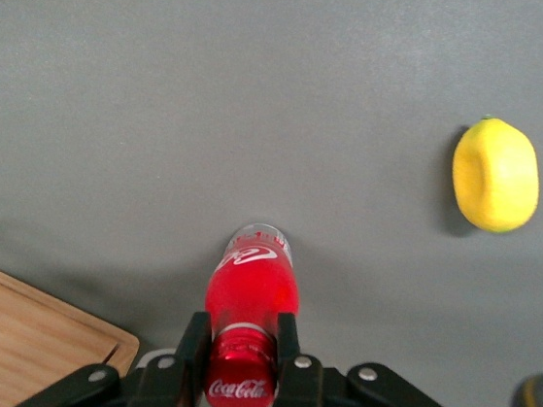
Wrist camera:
Is pixel (369, 394) set back farther from the camera than pixel (492, 124)? Answer yes or no.
no

I'd like the distance from the camera to pixel (314, 321). [cm]
32.8

Is pixel (305, 300) less than 20 centimetres away from where the picture was taken? Answer yes or no.
no

Please tell me the depth of pixel (420, 72) as seen from the camera. [cm]
30.1

Range to pixel (48, 110), in cm?
29.5

